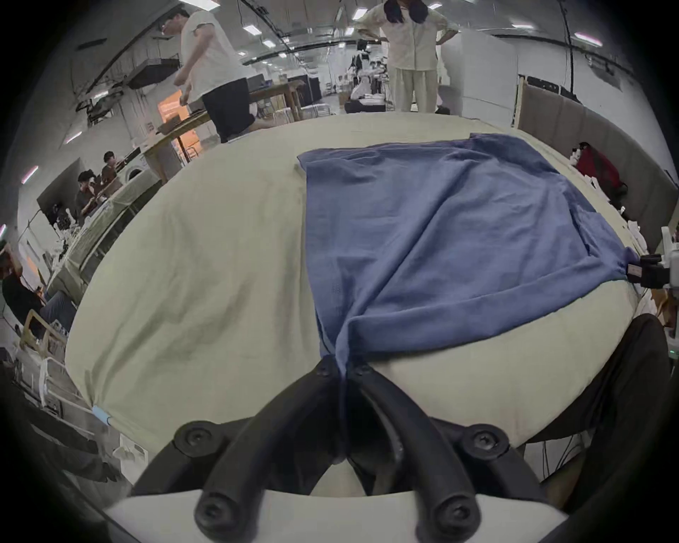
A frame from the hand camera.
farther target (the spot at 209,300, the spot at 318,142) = the spot at 318,142
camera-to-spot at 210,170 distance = 50 cm
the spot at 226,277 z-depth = 19 cm
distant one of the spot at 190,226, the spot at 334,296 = the spot at 190,226
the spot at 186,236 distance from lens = 27 cm
